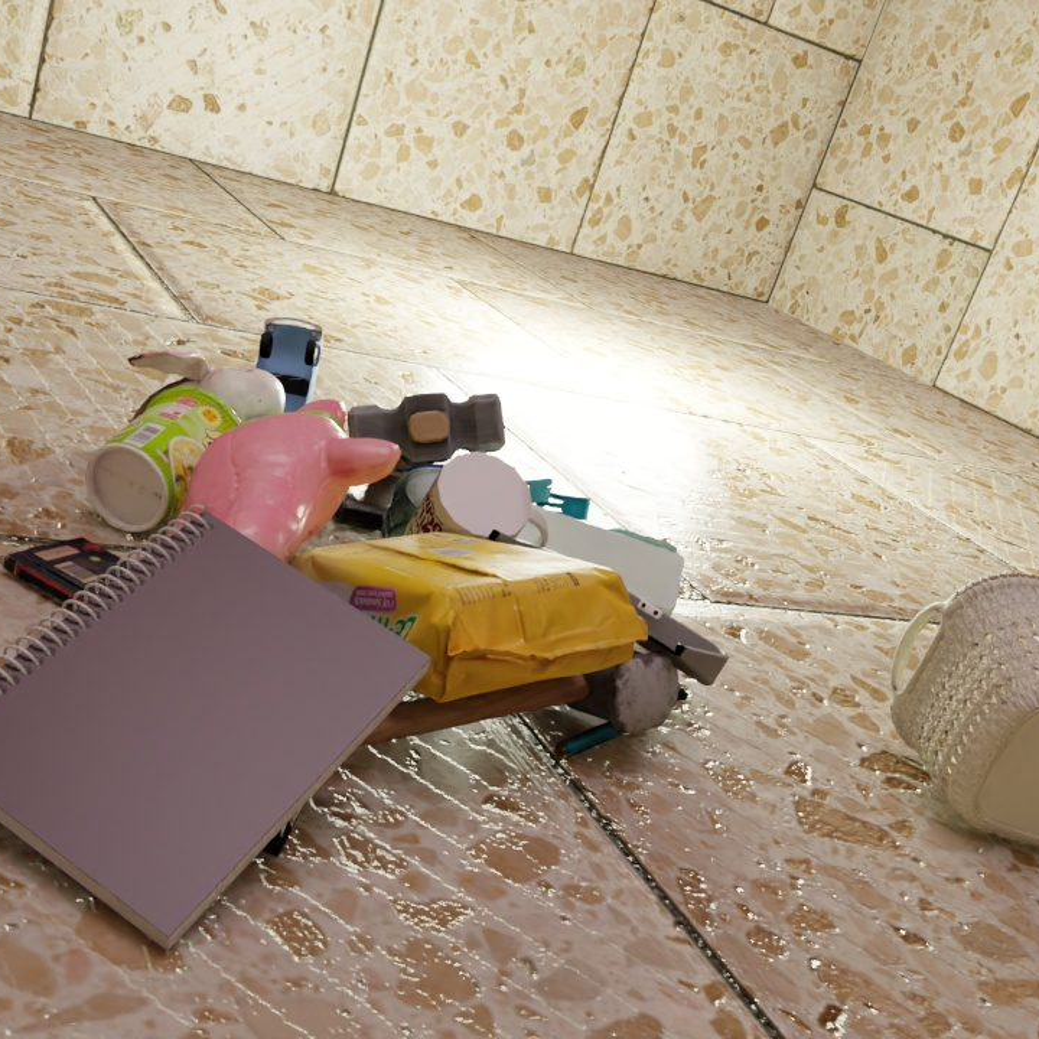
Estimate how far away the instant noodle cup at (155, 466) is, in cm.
102.4
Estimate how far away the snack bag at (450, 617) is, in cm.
86.6
